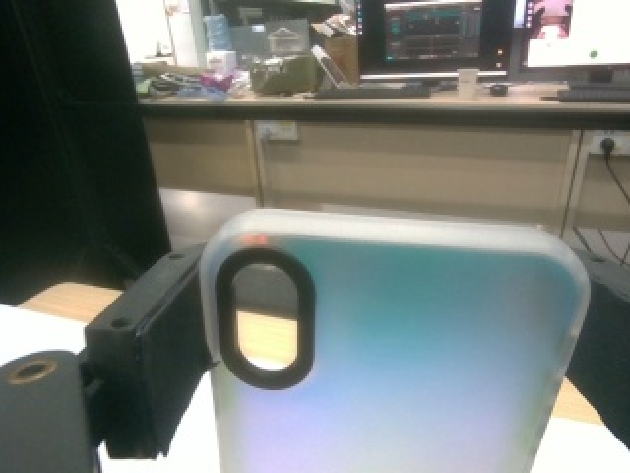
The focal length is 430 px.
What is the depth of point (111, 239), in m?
1.568
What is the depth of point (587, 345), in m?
0.082
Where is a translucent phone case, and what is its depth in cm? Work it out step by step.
Location: (443, 302)
Edges: (209, 341), (573, 341)
Apparent span = 573 - 209 = 364 px
Physical span ~ 6.2 cm
Distance from the camera = focal length * physical span / apparent span = 430 * 6.2 / 364 = 7.3 cm
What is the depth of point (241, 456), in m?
0.085
